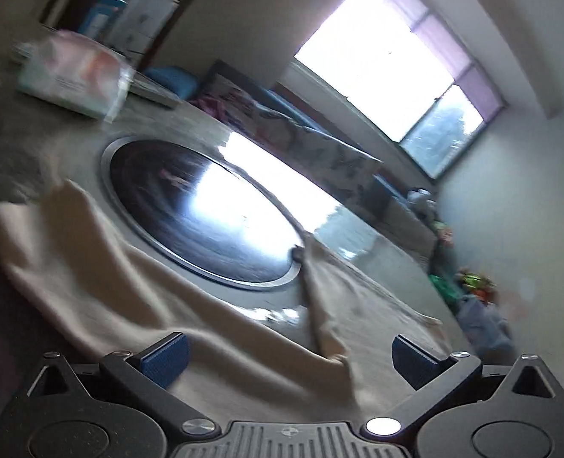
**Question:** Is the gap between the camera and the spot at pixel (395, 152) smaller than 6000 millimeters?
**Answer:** Yes

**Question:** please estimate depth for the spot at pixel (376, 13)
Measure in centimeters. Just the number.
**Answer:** 231.9

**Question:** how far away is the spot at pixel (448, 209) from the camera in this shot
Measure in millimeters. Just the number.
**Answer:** 2872

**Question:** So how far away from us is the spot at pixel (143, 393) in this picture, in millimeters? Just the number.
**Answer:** 70

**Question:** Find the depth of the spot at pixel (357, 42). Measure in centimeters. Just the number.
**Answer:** 247.4

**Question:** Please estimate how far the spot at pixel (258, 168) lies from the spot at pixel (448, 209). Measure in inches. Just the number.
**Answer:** 113.8

